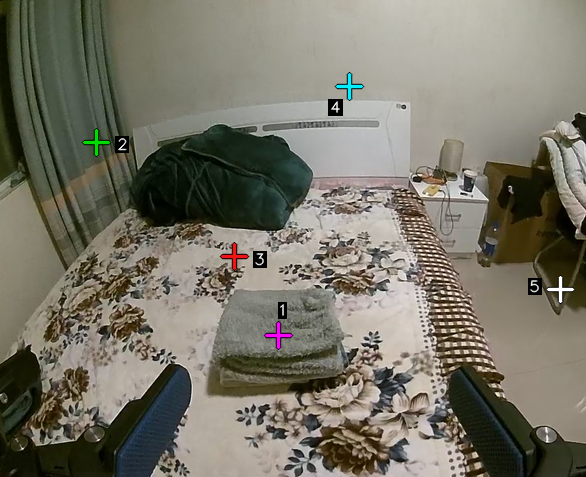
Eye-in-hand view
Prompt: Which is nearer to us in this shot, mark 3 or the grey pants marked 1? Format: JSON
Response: {"result": "grey pants marked 1"}

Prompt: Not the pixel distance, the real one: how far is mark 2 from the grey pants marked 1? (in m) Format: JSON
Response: {"result_m": 1.71}

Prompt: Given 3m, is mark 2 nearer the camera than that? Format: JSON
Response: {"result": true}

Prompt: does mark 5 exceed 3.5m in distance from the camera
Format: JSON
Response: {"result": false}

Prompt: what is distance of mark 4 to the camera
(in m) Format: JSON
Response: {"result_m": 1.66}

